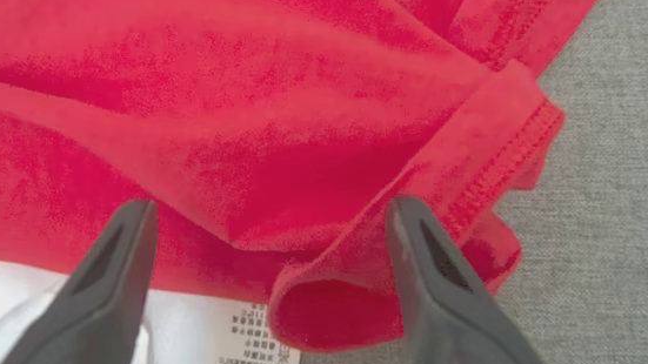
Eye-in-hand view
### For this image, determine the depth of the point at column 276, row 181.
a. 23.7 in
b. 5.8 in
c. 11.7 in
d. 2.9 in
b.

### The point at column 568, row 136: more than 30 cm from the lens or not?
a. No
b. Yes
a.

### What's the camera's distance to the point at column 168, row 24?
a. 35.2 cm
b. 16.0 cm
b.

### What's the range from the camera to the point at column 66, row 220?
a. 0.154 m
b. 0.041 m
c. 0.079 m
a.

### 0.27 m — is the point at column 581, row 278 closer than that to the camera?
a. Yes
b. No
a.

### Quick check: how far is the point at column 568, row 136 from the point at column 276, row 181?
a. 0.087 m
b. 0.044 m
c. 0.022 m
a.

